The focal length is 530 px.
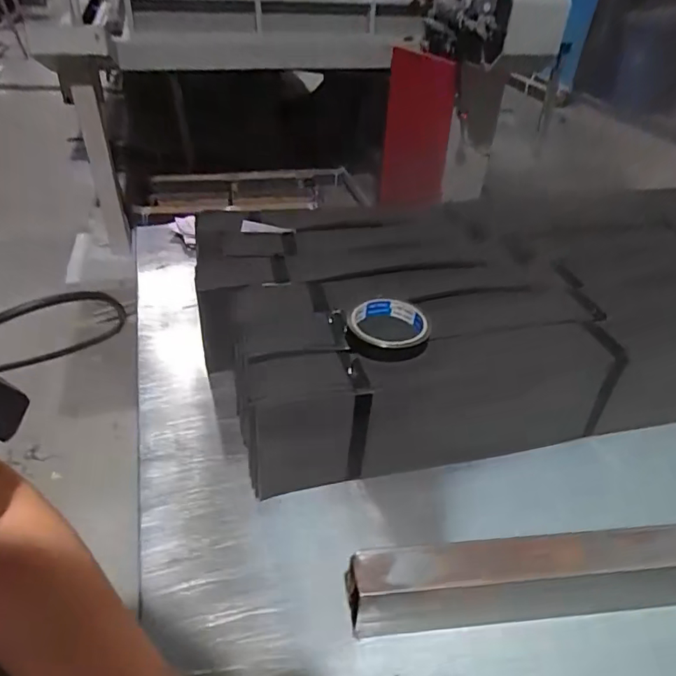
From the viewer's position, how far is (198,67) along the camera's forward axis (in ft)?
7.412

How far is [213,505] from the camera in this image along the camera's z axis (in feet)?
1.835

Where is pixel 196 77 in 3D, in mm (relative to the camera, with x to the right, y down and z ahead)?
(-621, -1149, 2329)

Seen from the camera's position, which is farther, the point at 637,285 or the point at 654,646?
the point at 637,285

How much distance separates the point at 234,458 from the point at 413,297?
0.941 feet

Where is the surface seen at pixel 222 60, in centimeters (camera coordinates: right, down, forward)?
(-50.2, -120.9, 230.3)

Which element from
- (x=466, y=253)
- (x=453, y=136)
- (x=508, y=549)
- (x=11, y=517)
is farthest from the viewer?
(x=453, y=136)

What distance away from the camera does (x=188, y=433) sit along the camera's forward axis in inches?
24.97

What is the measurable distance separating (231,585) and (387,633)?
149 mm

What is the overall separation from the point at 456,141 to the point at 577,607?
2.469 meters

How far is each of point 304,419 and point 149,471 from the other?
0.670 ft

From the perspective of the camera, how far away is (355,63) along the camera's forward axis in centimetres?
264.1

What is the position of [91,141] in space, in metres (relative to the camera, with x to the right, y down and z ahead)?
(-0.955, -0.760, 2.046)

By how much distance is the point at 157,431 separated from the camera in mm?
636

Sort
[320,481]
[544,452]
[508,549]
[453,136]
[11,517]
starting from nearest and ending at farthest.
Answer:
1. [11,517]
2. [508,549]
3. [320,481]
4. [544,452]
5. [453,136]

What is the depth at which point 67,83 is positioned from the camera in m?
1.948

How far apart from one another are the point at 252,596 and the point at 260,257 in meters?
0.403

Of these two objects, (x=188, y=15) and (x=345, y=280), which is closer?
(x=345, y=280)

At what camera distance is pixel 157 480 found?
1.899ft

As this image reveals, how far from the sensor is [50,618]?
0.312m

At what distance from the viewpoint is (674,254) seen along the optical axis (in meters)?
0.729

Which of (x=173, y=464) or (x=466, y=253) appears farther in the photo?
(x=466, y=253)

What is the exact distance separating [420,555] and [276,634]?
146 millimetres
